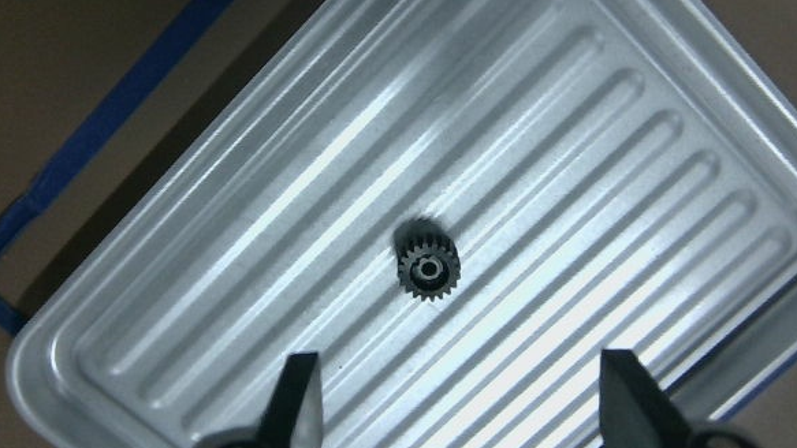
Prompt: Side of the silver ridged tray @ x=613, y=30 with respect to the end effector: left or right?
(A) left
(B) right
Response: B

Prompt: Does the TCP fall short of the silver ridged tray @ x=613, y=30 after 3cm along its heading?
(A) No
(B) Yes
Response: B

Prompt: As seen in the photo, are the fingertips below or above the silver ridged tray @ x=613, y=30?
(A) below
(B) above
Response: A

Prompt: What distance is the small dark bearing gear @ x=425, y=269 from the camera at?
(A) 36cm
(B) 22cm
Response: B

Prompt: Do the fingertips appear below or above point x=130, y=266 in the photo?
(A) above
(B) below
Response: B

